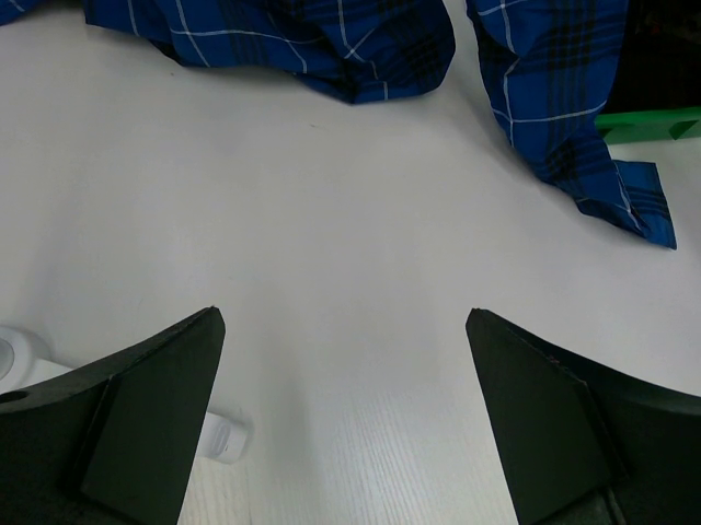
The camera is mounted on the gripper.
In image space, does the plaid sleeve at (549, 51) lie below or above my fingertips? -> above
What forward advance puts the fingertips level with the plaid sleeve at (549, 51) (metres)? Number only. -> 0.303
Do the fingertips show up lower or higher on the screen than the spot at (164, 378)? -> higher
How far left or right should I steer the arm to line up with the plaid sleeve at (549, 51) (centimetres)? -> 17.3 right
